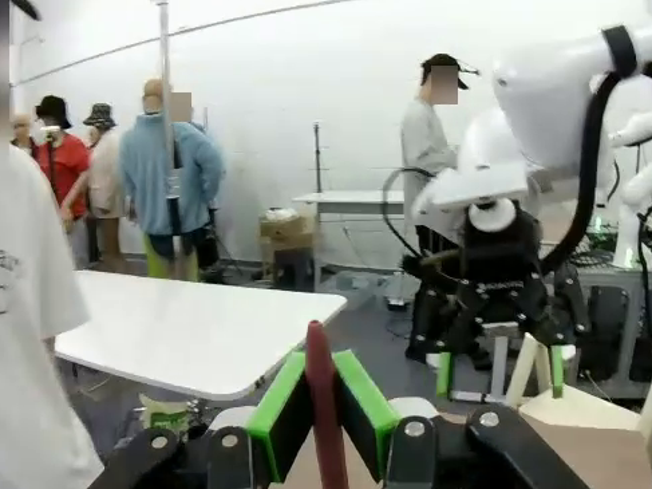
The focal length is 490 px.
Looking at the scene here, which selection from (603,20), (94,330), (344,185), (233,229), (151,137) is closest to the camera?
(94,330)

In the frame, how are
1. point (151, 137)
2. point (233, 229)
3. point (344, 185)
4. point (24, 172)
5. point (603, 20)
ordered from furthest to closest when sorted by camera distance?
point (233, 229)
point (344, 185)
point (603, 20)
point (151, 137)
point (24, 172)

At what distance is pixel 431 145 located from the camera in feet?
8.036

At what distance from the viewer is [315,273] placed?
4.159 m

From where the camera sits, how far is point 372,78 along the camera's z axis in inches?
159.00

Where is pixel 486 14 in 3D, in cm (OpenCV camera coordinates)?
(132.9, -189.9, 356.2)

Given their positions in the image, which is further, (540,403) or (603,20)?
(603,20)

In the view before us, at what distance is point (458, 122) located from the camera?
3.870 metres

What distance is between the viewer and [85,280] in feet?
5.335

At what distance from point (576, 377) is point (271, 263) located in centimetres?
257.5

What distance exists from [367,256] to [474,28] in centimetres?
218.2

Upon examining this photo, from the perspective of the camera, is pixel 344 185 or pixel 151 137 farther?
pixel 344 185

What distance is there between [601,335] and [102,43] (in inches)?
226.86

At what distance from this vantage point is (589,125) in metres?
0.405

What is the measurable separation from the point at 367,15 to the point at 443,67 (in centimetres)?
184.4

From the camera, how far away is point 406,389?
255.5 cm

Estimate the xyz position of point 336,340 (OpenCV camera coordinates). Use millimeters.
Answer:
(72, 644, 3206)

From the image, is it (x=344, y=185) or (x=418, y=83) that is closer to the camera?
(x=418, y=83)

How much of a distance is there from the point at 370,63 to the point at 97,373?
3246 millimetres

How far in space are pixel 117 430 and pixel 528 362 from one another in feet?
6.235

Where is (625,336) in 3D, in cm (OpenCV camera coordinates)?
(142.8, 43.7, 198.5)

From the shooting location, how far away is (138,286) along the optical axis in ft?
5.073

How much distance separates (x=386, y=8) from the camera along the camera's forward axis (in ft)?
12.633
